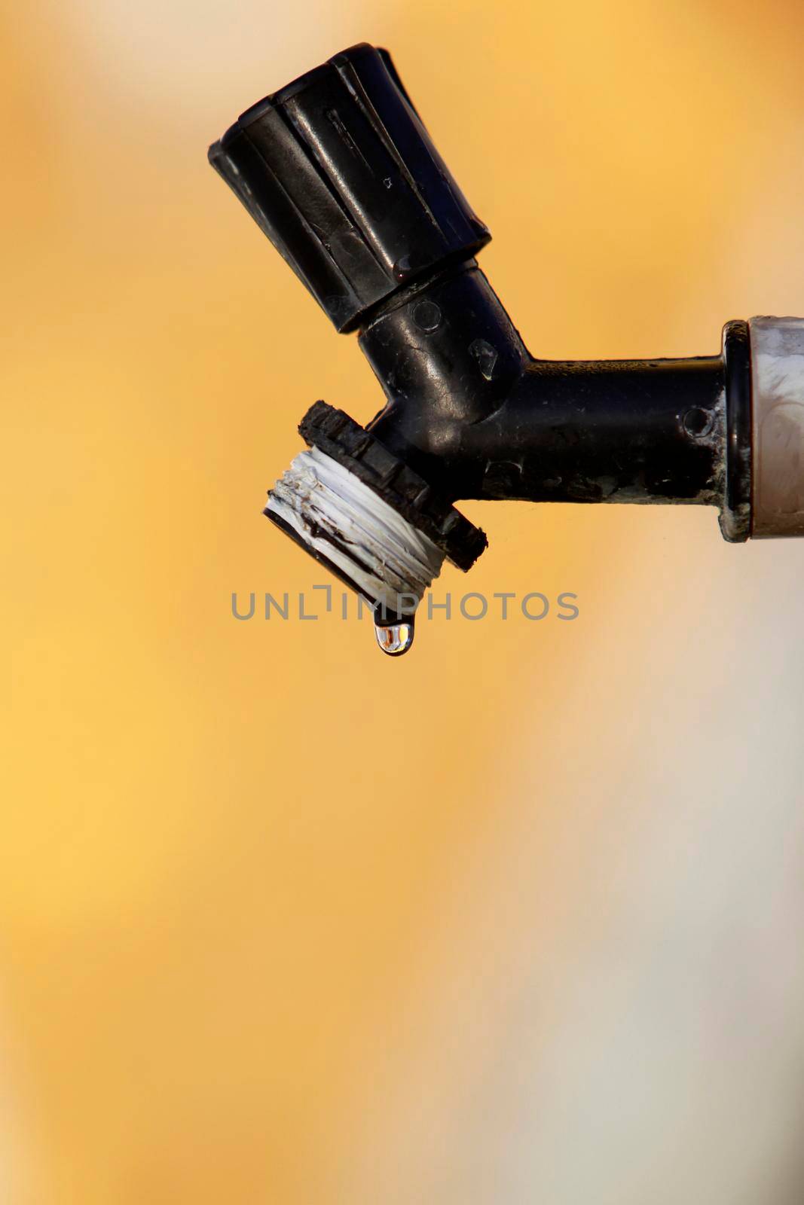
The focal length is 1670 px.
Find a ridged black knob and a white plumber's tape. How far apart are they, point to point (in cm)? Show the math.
Ridged black knob: at (347, 184), depth ~ 23.2 cm
White plumber's tape: at (356, 530), depth ~ 22.8 cm
Offset across the image ~ 4.9 cm
Depth offset = 23.2 - 22.8 = 0.4 cm
Straight-line distance = sqrt(offset across the image**2 + depth offset**2) = sqrt(4.9**2 + 0.4**2) = 4.9 cm
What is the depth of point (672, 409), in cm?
23.2
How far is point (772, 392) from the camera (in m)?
0.225
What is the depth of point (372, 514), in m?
0.229
